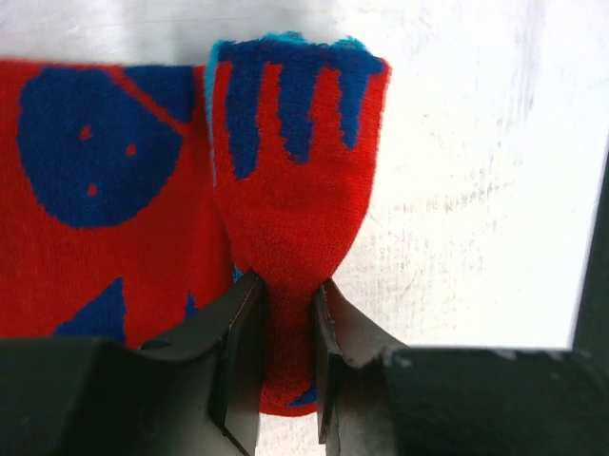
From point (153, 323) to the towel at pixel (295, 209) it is 8 centimeters.
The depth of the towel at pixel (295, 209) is 12 centimeters.
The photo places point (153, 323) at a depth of 15 centimeters.
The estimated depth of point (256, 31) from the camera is 14 centimeters.
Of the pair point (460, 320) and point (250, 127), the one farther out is point (460, 320).
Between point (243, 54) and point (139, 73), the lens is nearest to point (243, 54).
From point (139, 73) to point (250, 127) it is 5 centimeters.
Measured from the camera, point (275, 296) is 12 centimeters away.
